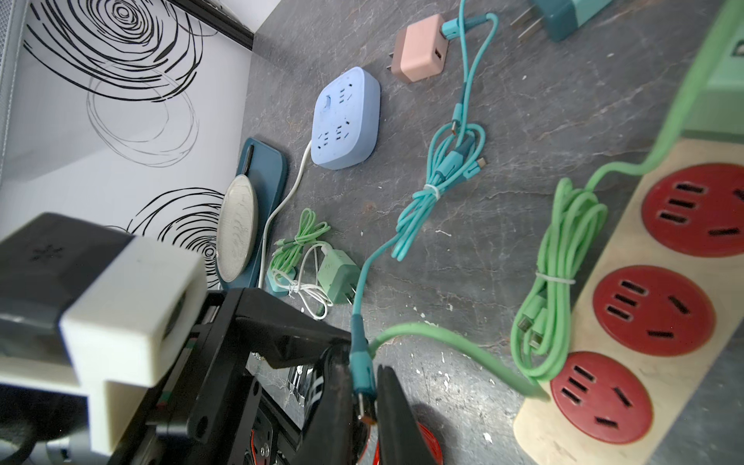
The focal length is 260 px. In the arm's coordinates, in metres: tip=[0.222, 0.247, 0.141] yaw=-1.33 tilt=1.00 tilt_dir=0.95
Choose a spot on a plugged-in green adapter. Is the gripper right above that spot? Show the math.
Plugged-in green adapter: at (339, 272)
Going straight down, the gripper lands at: (498, 340)
Error right in the picture ≈ -0.145 m
Error up in the picture ≈ 0.050 m
Picture right, in the arm's axes = (cos(yaw), sin(yaw)) = (cos(-1.33), sin(-1.33)) = (0.238, -0.971)
Picture up, in the arm's axes = (-sin(yaw), cos(yaw)) = (0.971, 0.238)
Move = error right · picture right + error up · picture up = -0.145 · (0.238, -0.971) + 0.050 · (0.971, 0.238) = (0.014, 0.153) m
Goal = tip + move = (0.222, 0.247) + (0.014, 0.153) = (0.236, 0.400) m
Distance to move = √(0.014² + 0.153²) = 0.154 m
Lined up (within 0.02 m)? 0.154 ≥ 0.02, so no
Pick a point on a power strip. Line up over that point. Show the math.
Power strip: at (670, 376)
Going straight down, the gripper lands at: (498, 340)
Error right in the picture ≈ 0.079 m
Error up in the picture ≈ -0.003 m
Picture right, in the arm's axes = (cos(yaw), sin(yaw)) = (cos(-1.33), sin(-1.33)) = (0.238, -0.971)
Picture up, in the arm's axes = (-sin(yaw), cos(yaw)) = (0.971, 0.238)
Move = error right · picture right + error up · picture up = 0.079 · (0.238, -0.971) + (-0.003) · (0.971, 0.238) = (0.016, -0.077) m
Goal = tip + move = (0.222, 0.247) + (0.016, -0.077) = (0.238, 0.170) m
Distance to move = √(0.016² + (-0.077)²) = 0.079 m
Lined up to begin with (within 0.02 m)? 0.079 ≥ 0.02, so no
